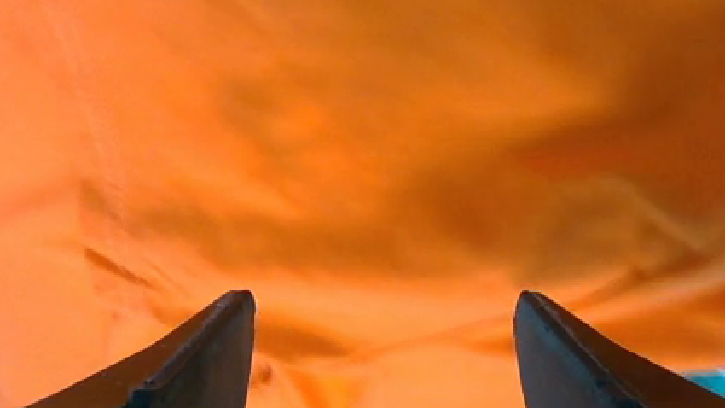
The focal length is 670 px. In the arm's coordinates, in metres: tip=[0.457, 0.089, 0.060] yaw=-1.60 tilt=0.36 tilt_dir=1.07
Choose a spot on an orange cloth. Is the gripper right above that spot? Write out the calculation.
Orange cloth: pixel (393, 69)
Spot straight below the gripper: (436, 190)
Error right in the image: about -0.012 m
Error up in the image: about 0.035 m
Image right, in the arm's axes = (cos(yaw), sin(yaw)) = (cos(-1.60), sin(-1.60)) = (-0.029, -1.000)
Image up, in the arm's axes = (-sin(yaw), cos(yaw)) = (1.000, -0.029)
Move = error right * image right + error up * image up = -0.012 * (-0.029, -1.000) + 0.035 * (1.000, -0.029) = (0.035, 0.011) m
Target = tip + move = (0.457, 0.089) + (0.035, 0.011) = (0.492, 0.100) m
Distance to move = sqrt(0.035^2 + 0.011^2) = 0.037 m
Lined up (within 0.02 m)? 0.037 >= 0.02, so no
